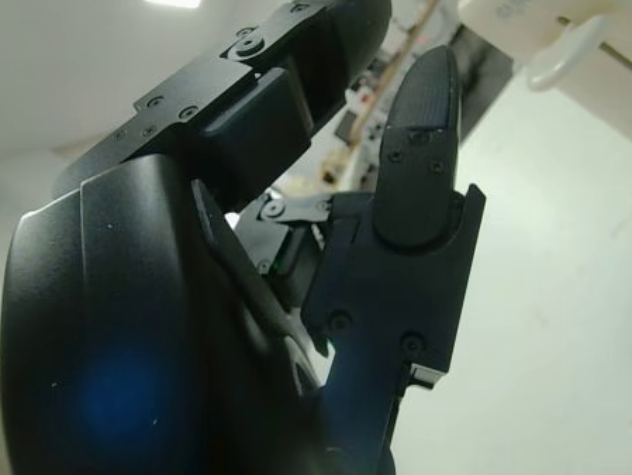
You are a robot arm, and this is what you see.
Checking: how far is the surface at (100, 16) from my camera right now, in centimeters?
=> 302.2 centimeters.
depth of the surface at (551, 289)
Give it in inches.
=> 11.4 inches.
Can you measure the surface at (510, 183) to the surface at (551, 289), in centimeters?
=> 18.2 centimeters.
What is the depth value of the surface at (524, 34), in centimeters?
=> 17.0 centimeters.
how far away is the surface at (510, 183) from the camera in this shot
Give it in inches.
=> 17.4 inches.
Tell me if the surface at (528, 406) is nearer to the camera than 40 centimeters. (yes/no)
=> Yes.
